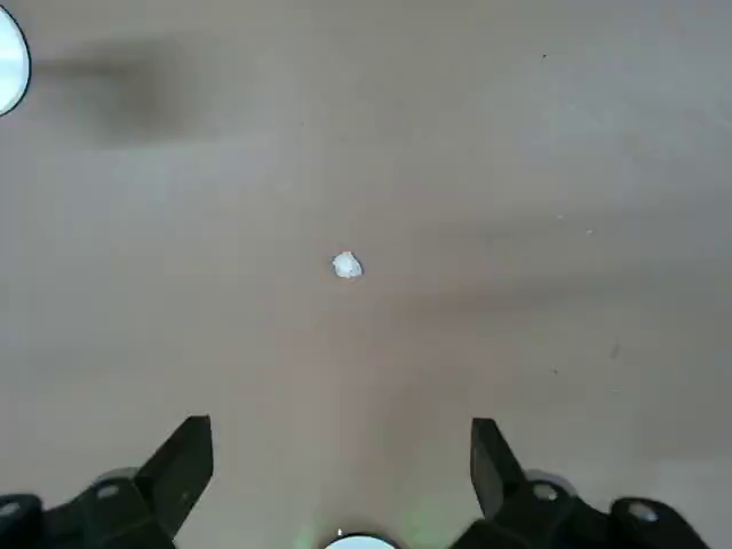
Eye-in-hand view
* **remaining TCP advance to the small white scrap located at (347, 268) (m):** 0.418
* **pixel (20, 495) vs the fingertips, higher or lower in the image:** lower
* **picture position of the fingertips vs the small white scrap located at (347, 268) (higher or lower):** lower
